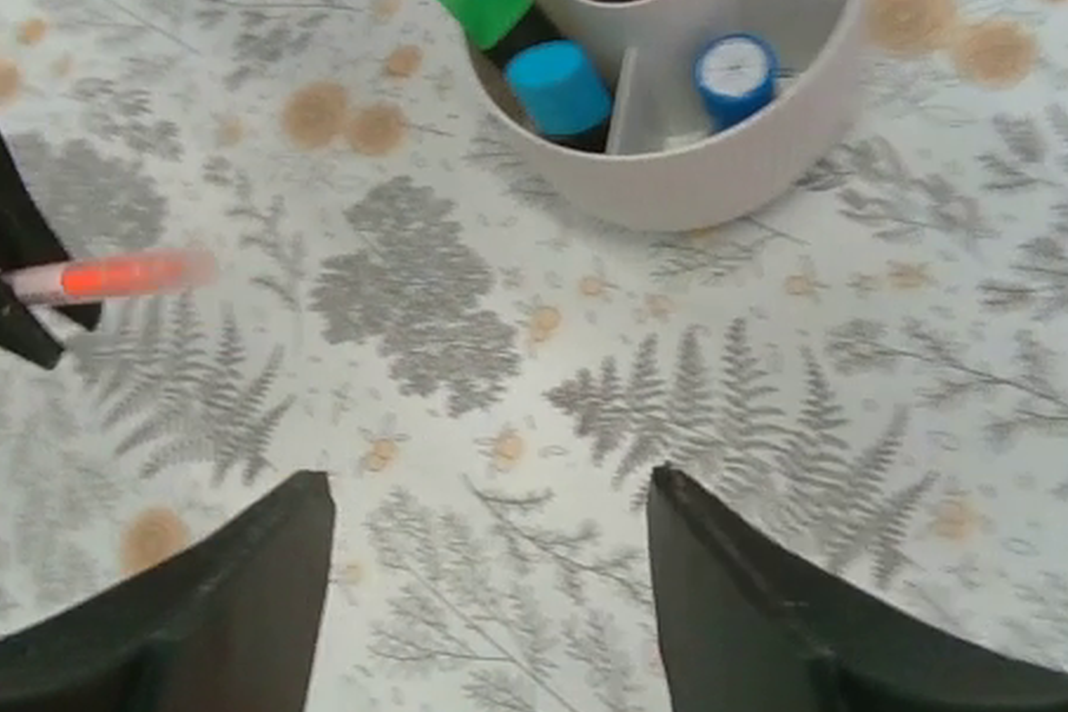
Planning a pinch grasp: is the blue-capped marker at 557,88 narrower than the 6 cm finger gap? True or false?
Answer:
True
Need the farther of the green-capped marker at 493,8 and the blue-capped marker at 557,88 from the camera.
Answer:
green-capped marker
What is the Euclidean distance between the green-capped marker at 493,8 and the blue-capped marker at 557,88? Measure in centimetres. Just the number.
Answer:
7
